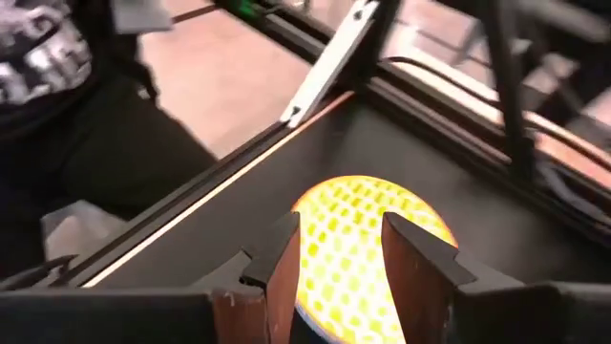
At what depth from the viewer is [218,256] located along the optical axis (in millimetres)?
246

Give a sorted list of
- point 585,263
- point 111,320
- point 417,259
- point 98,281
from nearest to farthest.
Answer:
point 111,320 → point 417,259 → point 98,281 → point 585,263

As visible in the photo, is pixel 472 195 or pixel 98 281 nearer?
pixel 98 281

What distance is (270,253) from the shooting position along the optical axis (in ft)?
0.24

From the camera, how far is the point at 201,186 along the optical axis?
0.29 metres

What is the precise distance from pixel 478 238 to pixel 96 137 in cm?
46.0

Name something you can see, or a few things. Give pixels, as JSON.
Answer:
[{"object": "yellow bowl", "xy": [355, 238]}]

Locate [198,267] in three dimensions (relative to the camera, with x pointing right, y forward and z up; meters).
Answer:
(-0.083, 0.237, -0.072)

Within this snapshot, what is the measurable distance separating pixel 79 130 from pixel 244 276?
1.376 feet

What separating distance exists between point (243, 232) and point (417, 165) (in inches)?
8.59

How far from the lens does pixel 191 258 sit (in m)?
0.24

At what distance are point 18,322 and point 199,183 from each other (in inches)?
10.38

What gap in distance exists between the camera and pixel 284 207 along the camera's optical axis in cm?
28.9

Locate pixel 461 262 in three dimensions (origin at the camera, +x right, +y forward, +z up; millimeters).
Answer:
(34, 68, -20)

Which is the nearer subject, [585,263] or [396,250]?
[396,250]

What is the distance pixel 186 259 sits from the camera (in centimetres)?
23.9

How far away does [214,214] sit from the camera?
0.27 m

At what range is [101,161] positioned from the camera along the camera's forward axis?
386 millimetres
